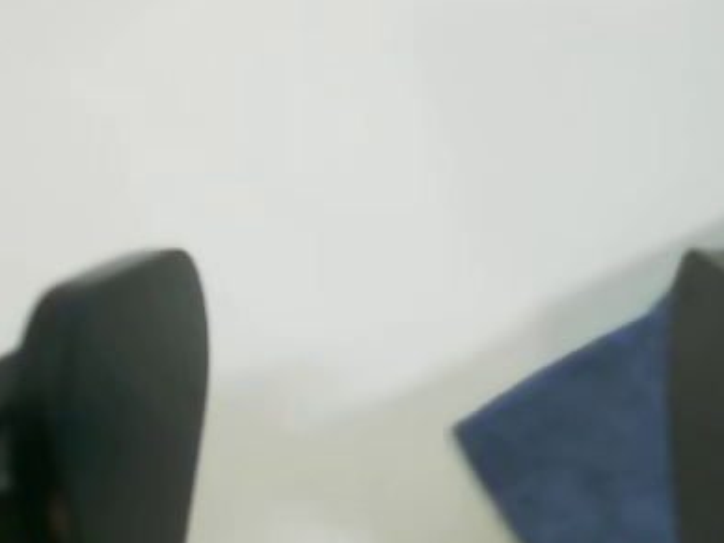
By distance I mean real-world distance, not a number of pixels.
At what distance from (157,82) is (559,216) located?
0.093m

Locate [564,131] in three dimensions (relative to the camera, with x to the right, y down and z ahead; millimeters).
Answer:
(37, -25, 184)

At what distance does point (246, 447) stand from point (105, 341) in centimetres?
14.0

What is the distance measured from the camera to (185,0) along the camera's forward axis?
21.9 centimetres

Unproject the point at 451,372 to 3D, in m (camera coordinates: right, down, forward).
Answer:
(0.018, 0.021, 0.202)

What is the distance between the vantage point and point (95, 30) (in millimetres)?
231

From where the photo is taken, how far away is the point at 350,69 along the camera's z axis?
0.667 ft

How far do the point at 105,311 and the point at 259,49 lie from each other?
0.127 metres

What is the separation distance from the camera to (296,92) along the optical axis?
210 millimetres

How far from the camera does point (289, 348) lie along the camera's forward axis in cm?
22.0

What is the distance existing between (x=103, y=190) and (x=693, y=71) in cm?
13.2

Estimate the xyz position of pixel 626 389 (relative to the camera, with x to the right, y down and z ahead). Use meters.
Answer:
(0.043, 0.019, 0.159)

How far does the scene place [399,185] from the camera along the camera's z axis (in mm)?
202

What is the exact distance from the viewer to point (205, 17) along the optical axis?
0.217m

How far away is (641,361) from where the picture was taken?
0.529 feet

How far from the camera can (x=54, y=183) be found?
24.3cm

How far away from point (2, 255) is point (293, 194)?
0.276ft
